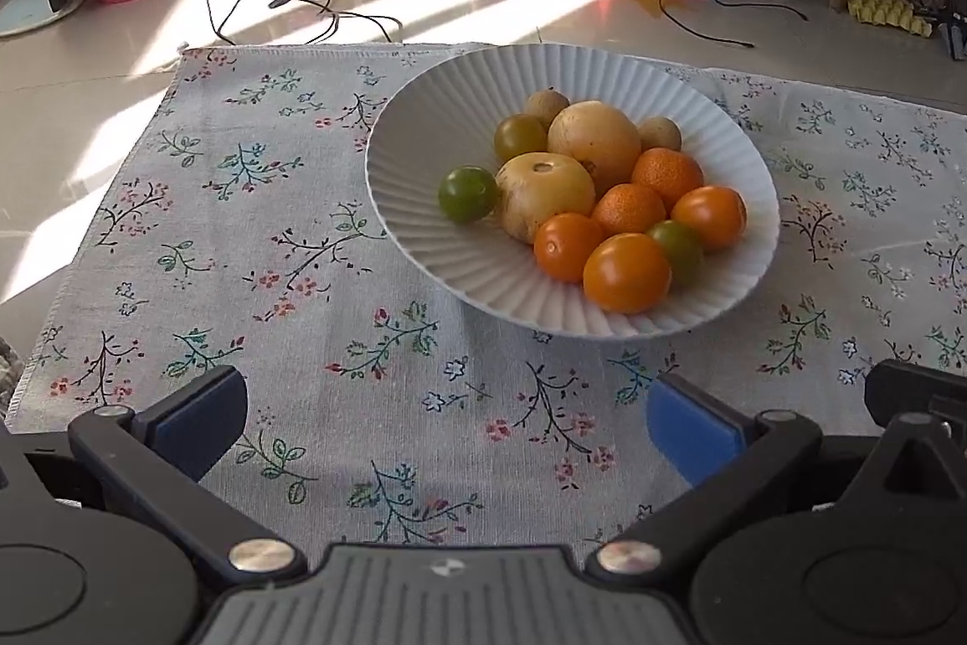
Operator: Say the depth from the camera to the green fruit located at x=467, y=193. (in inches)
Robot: Around 11.2 inches.
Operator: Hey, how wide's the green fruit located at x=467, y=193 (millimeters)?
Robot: Just about 28 millimeters.
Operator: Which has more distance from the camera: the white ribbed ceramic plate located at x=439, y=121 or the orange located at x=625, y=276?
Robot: Probably the white ribbed ceramic plate.
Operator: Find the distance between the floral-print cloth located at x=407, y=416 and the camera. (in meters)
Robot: The floral-print cloth located at x=407, y=416 sits about 0.247 meters away.
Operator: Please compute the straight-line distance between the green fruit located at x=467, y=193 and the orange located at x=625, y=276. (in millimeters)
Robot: 84 millimeters
